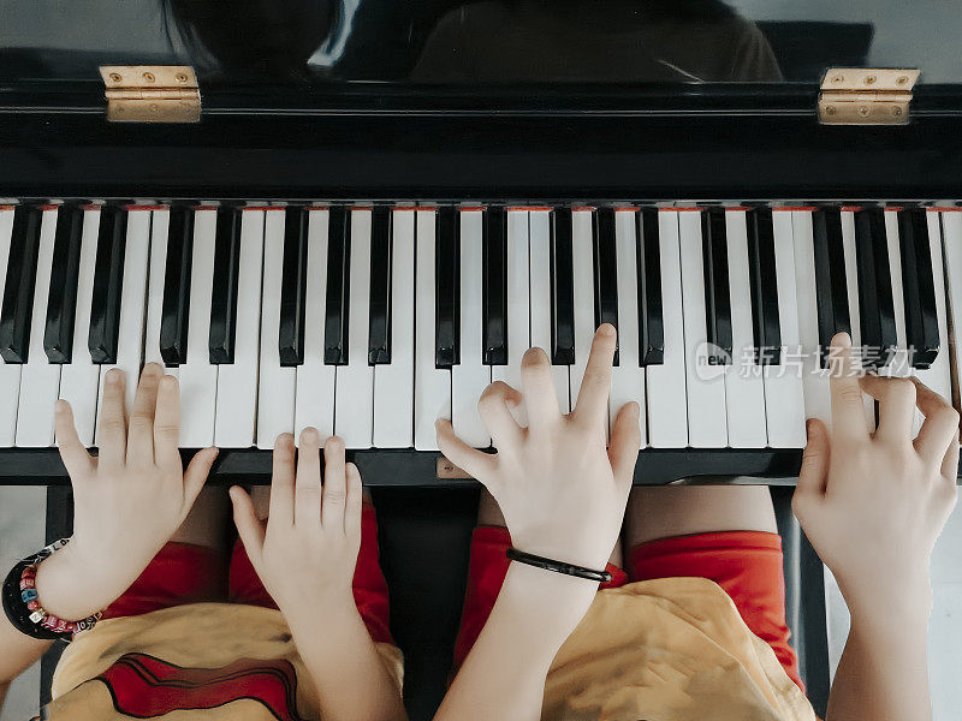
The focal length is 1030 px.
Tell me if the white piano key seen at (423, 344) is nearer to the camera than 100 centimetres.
Yes
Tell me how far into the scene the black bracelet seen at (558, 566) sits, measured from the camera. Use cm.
About 58 centimetres
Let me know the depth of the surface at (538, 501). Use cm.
About 59 centimetres
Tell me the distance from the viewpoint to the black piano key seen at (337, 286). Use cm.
About 62 centimetres
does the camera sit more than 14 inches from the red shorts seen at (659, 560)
Yes
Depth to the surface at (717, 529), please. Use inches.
About 29 inches
